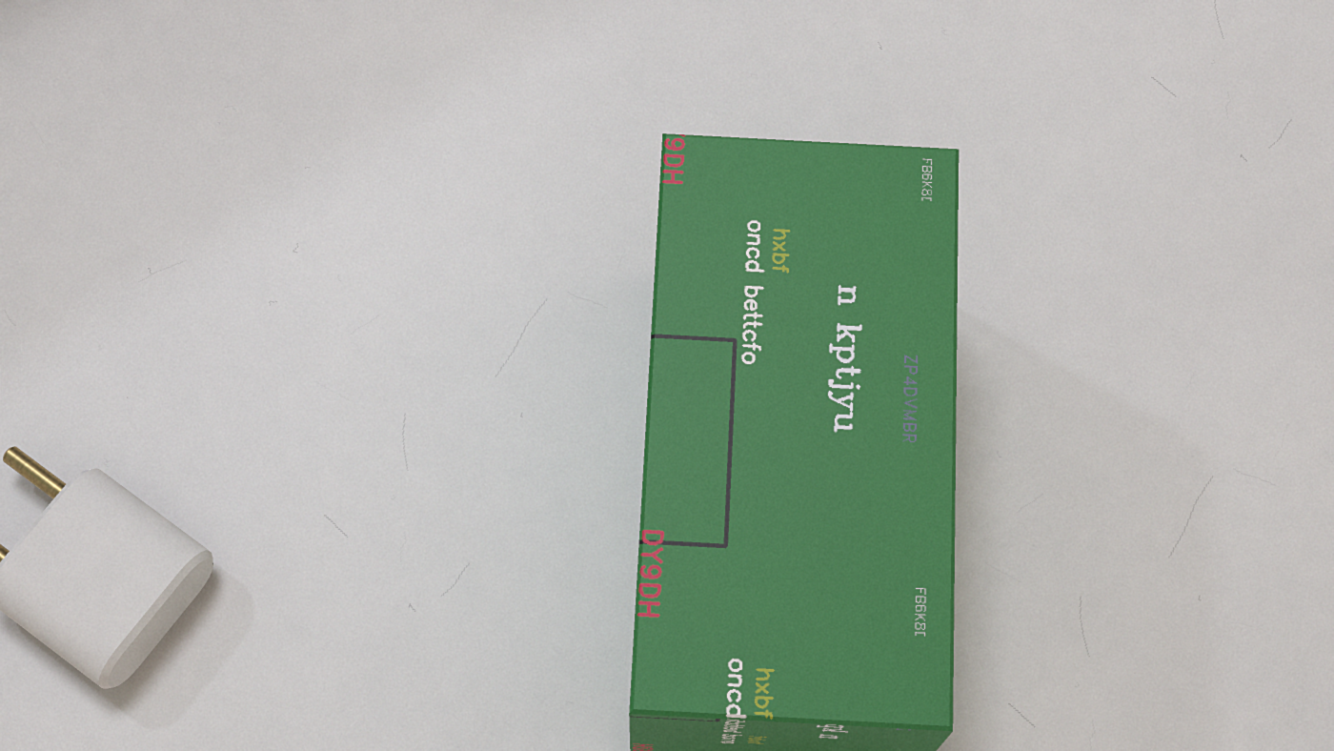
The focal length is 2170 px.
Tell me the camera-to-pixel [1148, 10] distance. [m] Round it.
0.53 meters
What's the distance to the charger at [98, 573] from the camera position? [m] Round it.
0.47 meters
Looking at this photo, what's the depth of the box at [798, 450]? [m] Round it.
0.42 meters
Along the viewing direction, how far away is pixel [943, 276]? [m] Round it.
0.43 meters
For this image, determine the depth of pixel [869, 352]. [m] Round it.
0.42 meters
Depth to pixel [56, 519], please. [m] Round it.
0.47 meters
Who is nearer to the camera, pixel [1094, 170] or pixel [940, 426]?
Pixel [940, 426]
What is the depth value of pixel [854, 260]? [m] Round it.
0.43 meters
